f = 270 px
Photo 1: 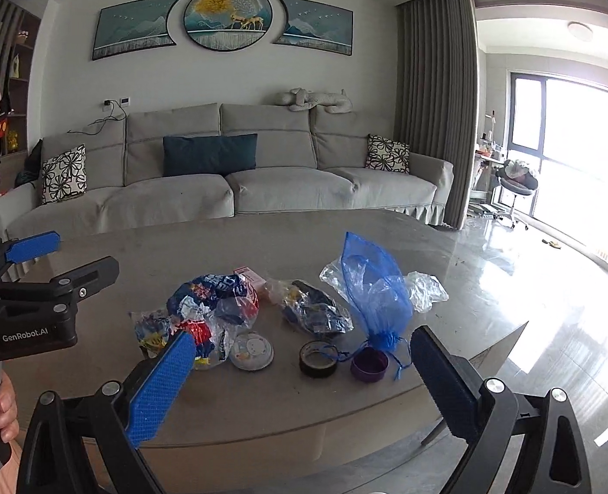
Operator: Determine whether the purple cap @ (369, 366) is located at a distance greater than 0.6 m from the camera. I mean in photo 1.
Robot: No.
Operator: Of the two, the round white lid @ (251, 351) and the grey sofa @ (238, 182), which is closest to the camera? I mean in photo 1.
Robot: round white lid
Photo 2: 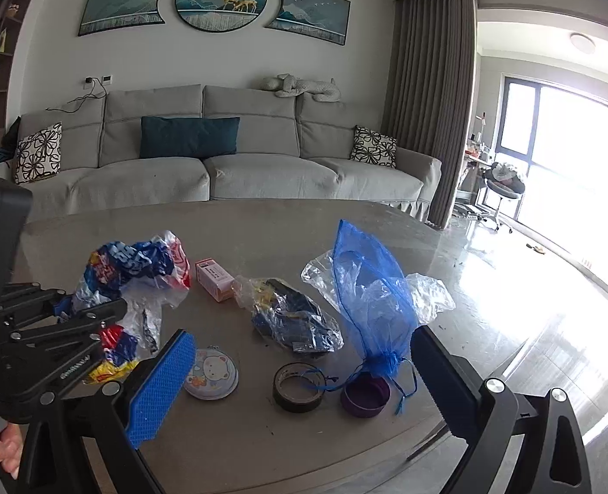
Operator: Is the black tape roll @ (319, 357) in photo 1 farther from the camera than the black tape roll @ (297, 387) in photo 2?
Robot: Yes.
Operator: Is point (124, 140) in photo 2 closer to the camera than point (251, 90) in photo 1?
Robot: Yes.
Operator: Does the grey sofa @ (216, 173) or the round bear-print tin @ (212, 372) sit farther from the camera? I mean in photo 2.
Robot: grey sofa
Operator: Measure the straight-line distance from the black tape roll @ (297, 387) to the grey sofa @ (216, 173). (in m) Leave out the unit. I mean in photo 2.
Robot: 1.24
